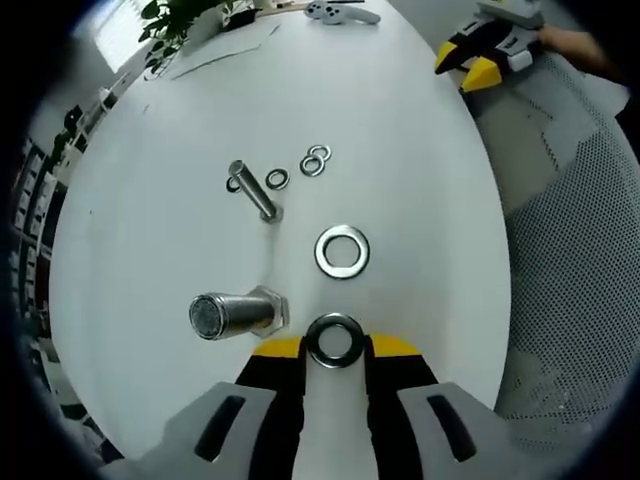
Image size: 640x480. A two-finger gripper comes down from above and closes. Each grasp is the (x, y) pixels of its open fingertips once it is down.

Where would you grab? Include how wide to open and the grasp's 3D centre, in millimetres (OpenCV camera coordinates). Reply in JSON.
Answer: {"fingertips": [[226, 194], [292, 198]], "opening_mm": 46, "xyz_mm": [-45, -29, 119]}

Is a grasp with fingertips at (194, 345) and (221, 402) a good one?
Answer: No

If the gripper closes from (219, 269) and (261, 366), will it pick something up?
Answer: Yes

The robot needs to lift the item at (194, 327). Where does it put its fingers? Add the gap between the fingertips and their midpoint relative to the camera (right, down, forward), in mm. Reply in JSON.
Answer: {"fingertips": [[231, 281], [254, 349]], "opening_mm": 37, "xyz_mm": [-45, 36, 95]}

